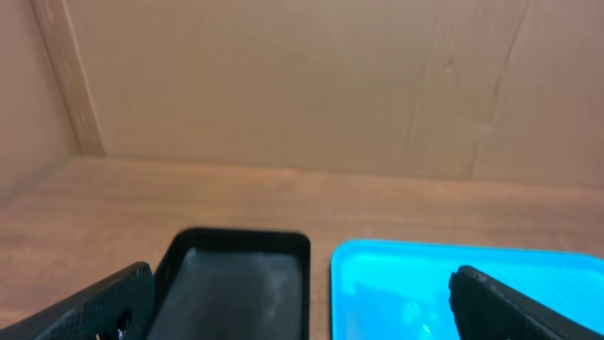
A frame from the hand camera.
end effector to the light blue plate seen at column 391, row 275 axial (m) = 0.246
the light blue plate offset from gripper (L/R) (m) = right by 0.122
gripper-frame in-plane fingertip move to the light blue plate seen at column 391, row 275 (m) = right by 0.122, down by 0.244
